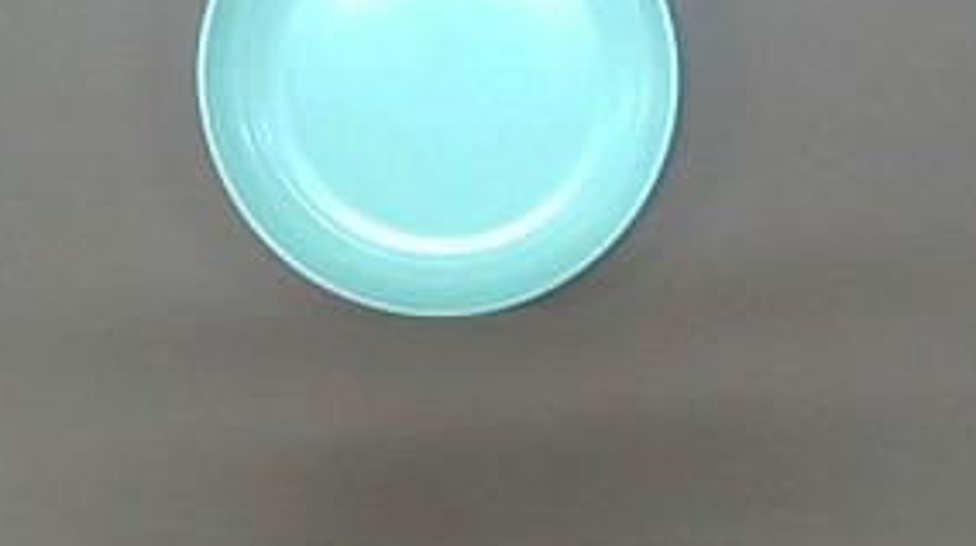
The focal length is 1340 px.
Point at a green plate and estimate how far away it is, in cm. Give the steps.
Location: (438, 63)
Edges: (201, 75), (675, 75)
Size in the image = 675 − 201 = 474 px
Real size ≈ 19.5 cm
Depth = focal length × real size / size in the image = 1340 × 19.5 / 474 = 55.1 cm
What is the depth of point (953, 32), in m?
0.564
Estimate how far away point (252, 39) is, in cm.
55.7
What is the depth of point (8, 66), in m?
0.577
